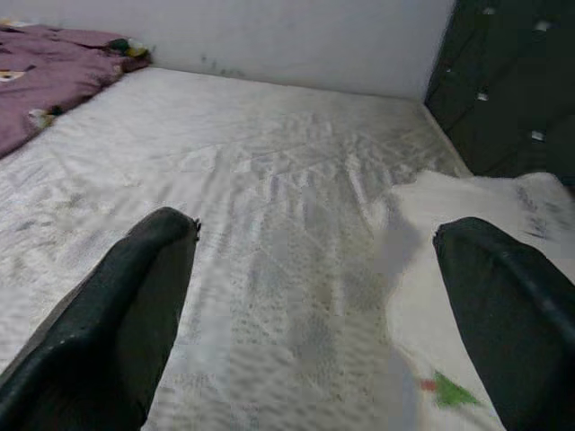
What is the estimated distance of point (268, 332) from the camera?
516mm

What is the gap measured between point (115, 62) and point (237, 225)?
36.66 inches

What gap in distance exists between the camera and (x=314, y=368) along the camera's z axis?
0.481 metres

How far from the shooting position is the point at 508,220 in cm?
50.2

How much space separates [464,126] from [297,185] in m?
0.544

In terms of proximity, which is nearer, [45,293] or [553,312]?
[553,312]

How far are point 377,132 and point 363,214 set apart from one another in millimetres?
443

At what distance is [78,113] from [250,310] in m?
0.823

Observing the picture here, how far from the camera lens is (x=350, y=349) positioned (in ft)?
1.675

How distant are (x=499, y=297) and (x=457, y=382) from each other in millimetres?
331

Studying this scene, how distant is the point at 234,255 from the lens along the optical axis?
2.067 feet

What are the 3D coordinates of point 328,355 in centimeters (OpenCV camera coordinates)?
(5.6, 19.4, 49.9)

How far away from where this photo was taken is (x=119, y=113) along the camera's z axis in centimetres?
104.4

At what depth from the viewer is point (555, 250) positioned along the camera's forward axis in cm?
44.8

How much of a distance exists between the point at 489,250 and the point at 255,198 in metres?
0.705

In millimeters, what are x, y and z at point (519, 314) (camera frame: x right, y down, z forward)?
(44, 19, 69)

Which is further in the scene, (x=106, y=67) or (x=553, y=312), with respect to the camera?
(x=106, y=67)

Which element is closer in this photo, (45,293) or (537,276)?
(537,276)

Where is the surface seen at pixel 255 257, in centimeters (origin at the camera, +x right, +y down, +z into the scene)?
(-5.5, 7.7, 63.4)

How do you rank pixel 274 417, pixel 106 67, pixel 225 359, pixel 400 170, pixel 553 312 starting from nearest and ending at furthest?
pixel 553 312 → pixel 274 417 → pixel 225 359 → pixel 400 170 → pixel 106 67

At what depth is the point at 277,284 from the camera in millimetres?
591

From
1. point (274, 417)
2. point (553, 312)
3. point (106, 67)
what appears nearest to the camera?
point (553, 312)

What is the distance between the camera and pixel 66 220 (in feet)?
2.154
